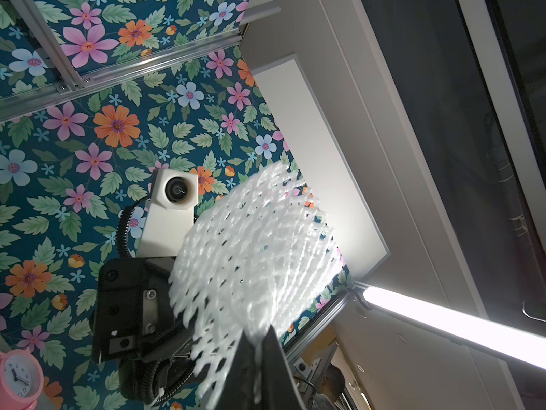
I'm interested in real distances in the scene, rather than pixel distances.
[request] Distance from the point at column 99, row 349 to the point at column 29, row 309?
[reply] About 64.4 cm, straight-line.
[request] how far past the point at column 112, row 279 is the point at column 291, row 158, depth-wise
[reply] by 72.7 cm
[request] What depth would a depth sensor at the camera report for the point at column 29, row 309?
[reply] Looks like 54.3 cm.
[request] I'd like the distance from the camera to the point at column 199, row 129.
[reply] I'd estimate 74.3 cm.
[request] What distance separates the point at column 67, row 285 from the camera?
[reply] It's 57.8 cm away.
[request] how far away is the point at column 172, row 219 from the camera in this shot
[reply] It's about 19.9 cm away.
